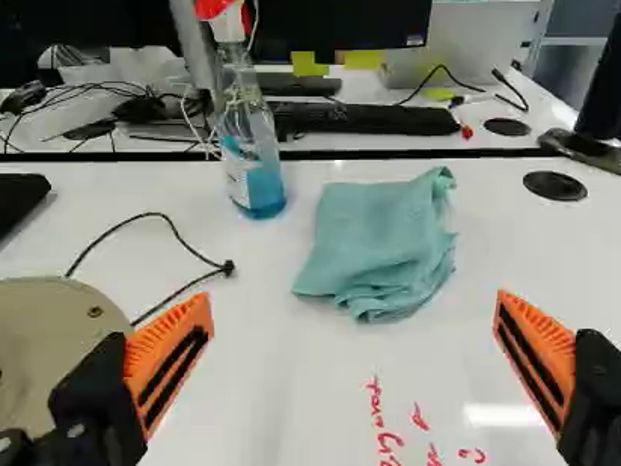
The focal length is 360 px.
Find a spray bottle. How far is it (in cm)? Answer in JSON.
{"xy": [246, 124], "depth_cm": 42.1}
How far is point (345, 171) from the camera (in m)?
0.590
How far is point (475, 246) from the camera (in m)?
0.441
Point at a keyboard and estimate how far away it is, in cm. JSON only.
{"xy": [296, 118], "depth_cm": 68.5}
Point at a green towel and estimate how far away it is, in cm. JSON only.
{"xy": [380, 260], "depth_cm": 34.2}
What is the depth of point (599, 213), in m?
0.496
